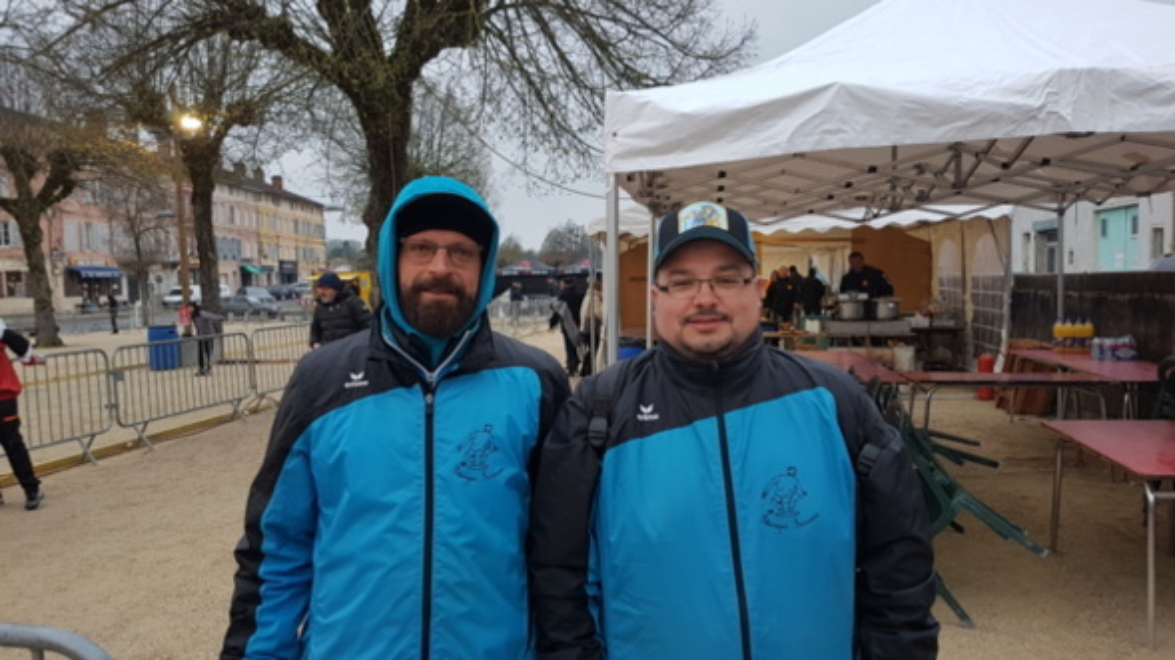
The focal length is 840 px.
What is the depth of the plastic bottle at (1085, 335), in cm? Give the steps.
Opposite edges: (1090, 320), (1090, 354)
Real span ≈ 34.2 cm
Apparent span = 354 − 320 = 34 px
Depth = focal length × real span / apparent span = 840 × 34.2 / 34 = 844.9 cm
